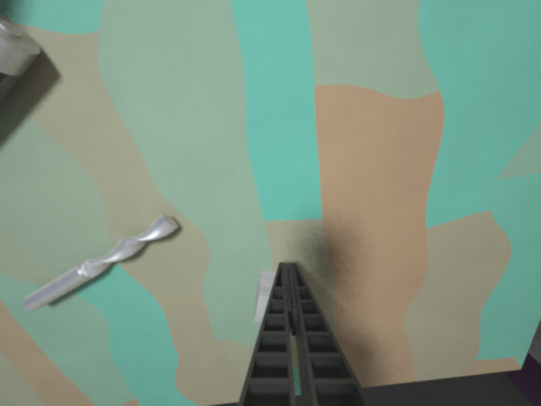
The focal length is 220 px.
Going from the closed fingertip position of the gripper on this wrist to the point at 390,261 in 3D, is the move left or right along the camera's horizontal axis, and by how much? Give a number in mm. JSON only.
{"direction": "right", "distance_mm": 75}

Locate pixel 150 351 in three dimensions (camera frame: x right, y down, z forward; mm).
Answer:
(-105, 130, 196)

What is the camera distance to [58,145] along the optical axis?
0.419ft

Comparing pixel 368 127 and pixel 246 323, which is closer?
pixel 368 127

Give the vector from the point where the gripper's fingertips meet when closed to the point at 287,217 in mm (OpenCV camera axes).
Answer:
(1, -35, 3)

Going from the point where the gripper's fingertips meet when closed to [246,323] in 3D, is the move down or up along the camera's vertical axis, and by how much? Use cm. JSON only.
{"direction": "down", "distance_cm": 5.3}

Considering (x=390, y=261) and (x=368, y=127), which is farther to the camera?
(x=390, y=261)

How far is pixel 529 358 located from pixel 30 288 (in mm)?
1568

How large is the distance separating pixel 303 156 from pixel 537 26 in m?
0.124

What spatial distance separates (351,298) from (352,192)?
0.287ft

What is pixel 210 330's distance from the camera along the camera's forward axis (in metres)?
0.186

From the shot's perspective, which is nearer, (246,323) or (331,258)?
(331,258)

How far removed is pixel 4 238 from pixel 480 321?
0.360m

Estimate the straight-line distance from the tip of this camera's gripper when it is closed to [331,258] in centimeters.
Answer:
3.7

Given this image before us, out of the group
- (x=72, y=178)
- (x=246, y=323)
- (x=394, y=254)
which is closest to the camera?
(x=72, y=178)

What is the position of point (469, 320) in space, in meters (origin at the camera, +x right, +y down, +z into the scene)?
(0.162, 0.096, 0.183)

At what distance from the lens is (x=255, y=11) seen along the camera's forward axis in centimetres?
10.4

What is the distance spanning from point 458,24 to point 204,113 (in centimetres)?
13.0

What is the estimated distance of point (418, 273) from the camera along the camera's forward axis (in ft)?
0.538

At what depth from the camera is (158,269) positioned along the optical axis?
16.2 cm

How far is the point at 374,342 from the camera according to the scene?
0.632 ft

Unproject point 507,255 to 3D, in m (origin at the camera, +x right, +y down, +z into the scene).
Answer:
(0.167, 0.037, 0.158)

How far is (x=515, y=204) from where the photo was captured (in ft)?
0.469

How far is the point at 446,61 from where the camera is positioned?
11.2cm

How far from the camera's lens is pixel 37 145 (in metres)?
0.127

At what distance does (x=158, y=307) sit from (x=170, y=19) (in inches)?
7.35

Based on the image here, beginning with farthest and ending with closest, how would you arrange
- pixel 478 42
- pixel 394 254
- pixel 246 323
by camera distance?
pixel 246 323
pixel 394 254
pixel 478 42
